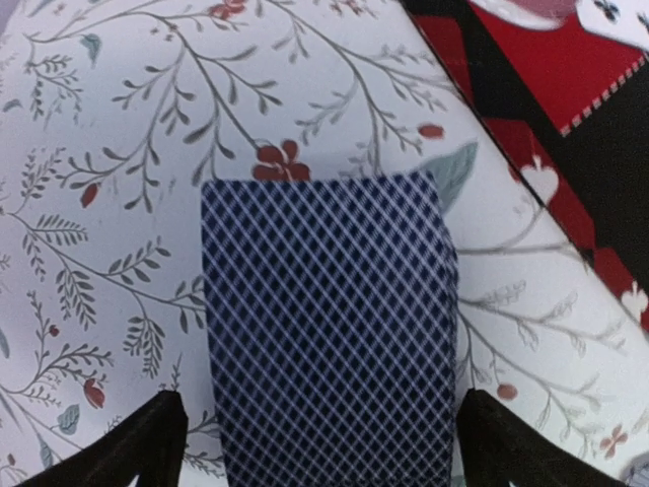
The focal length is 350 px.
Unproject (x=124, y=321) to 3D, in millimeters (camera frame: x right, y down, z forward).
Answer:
(-72, 30, 110)

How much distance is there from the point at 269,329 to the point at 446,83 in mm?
94

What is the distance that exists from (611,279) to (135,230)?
169 mm

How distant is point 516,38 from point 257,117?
0.329 feet

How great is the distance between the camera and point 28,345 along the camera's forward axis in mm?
115

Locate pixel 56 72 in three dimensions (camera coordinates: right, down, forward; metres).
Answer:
(-0.134, -0.084, 0.125)

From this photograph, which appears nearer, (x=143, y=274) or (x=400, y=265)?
(x=400, y=265)

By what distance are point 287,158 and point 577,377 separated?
0.125 metres

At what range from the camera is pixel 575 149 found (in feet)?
0.310

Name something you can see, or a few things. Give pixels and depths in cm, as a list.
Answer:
- face-down card (325, 325): 8.2 cm

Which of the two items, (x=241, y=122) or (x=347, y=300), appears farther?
(x=241, y=122)

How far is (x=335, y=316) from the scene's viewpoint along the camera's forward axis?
82 mm

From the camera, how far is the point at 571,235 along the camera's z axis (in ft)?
0.307

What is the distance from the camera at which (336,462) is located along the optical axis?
0.078 m

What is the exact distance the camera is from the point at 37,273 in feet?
0.383

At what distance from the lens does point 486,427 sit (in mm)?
74

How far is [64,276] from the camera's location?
11.5cm
